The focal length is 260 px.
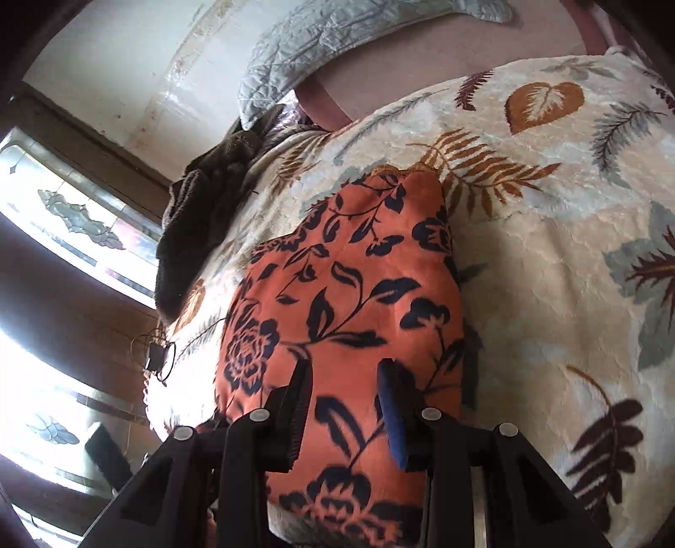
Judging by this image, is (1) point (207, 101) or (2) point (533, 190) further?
(1) point (207, 101)

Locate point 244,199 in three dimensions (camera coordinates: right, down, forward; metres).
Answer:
(-0.242, -0.242, 0.579)

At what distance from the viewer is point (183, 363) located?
0.42m

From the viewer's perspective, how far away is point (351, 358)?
0.15 m

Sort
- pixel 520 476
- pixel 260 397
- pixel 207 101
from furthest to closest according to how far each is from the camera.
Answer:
1. pixel 207 101
2. pixel 260 397
3. pixel 520 476

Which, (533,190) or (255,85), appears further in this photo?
(255,85)

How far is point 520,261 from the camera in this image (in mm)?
156

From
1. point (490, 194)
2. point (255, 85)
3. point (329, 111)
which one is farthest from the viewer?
point (329, 111)

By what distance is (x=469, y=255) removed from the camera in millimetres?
187

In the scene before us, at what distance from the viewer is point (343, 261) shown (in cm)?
19.0

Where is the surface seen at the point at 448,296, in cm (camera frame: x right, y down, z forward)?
(6.2, 0.0, 14.3)

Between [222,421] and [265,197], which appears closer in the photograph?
[222,421]

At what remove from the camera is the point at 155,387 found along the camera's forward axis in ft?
1.61

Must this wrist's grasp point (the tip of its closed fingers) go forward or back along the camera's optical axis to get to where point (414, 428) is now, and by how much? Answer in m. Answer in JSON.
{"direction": "back", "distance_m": 0.056}

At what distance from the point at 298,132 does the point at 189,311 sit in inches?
19.91

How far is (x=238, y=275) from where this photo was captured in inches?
14.50

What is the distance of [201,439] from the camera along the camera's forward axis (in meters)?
0.07

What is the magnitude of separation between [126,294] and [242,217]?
74.8cm

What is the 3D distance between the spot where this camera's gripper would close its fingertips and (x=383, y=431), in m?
0.04

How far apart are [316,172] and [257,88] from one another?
10.69 inches

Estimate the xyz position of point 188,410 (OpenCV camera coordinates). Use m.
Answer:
(-0.247, 0.183, 0.335)

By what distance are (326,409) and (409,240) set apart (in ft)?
0.39

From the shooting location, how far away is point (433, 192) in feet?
0.61

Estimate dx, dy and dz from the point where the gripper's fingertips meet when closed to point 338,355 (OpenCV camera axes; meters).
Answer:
(-0.003, -0.002, 0.023)

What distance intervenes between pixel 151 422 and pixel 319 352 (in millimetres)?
639

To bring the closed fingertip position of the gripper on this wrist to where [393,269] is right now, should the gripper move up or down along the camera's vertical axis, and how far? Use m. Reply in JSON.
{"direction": "up", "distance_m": 0.054}

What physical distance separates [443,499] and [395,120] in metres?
0.46
